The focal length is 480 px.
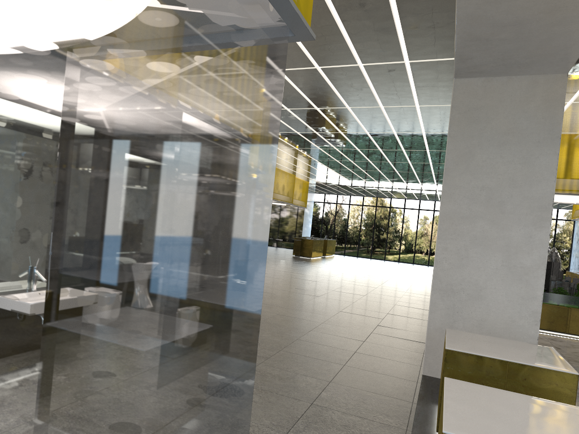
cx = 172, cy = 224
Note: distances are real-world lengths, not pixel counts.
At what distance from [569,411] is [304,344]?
615cm

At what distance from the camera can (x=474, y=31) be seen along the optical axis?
21.8 ft

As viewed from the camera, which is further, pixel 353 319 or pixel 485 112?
pixel 353 319

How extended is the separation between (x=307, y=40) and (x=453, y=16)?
17.5 ft

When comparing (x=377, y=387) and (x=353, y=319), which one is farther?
(x=353, y=319)

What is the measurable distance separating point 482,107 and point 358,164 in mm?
16754

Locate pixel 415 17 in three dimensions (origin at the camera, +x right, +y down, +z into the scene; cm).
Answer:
(382, -324, 755)

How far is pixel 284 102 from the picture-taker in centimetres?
1358

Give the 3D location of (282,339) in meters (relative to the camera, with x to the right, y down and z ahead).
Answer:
(2.36, 2.47, 10.37)

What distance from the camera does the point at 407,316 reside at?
15.0 metres

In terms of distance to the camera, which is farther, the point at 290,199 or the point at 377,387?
the point at 290,199

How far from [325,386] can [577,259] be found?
1595 inches

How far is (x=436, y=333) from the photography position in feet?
28.4

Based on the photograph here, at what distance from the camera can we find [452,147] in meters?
8.62

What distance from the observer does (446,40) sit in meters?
8.31

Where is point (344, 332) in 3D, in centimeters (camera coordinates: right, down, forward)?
(416, 262, 1169)

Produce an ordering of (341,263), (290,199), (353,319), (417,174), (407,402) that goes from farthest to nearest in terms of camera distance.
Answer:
1. (341,263)
2. (290,199)
3. (417,174)
4. (353,319)
5. (407,402)

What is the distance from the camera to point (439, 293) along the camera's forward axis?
8661mm

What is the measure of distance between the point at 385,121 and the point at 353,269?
1840cm

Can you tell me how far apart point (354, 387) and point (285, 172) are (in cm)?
2465

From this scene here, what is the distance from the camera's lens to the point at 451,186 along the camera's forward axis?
8.61m

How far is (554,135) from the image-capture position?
25.9 ft

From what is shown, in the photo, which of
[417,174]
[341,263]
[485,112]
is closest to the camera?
[485,112]
